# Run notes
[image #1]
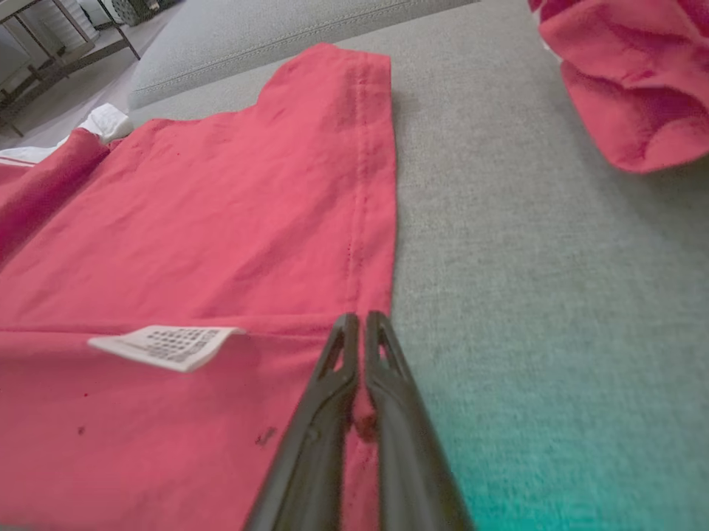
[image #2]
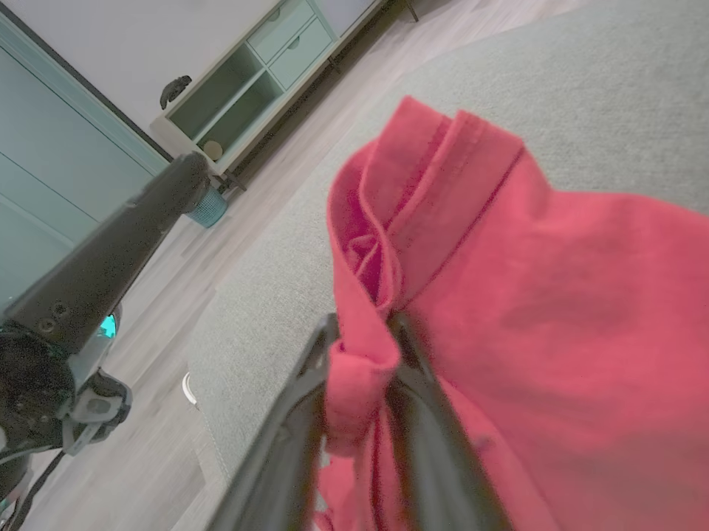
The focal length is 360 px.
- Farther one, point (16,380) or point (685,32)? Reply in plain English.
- Of point (16,380) and point (685,32), the one with the larger depth is point (685,32).
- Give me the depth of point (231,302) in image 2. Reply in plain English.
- The distance from the camera to point (231,302) in image 2 comes out to 16.4 in.
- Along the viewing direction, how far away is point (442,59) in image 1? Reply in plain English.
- The picture puts point (442,59) in image 1 at a depth of 8.9 in.
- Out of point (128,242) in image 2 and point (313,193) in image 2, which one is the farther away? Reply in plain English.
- Out of point (128,242) in image 2 and point (313,193) in image 2, the one further from the camera is point (313,193) in image 2.
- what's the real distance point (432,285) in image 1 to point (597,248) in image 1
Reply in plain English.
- Point (597,248) in image 1 lies at a distance from point (432,285) in image 1 of about 2.2 in.
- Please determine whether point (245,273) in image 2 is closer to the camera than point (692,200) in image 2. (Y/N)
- N
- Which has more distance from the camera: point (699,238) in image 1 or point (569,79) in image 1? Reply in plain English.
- In terms of distance to the camera, between point (569,79) in image 1 and point (699,238) in image 1 the larger belongs to point (569,79) in image 1.
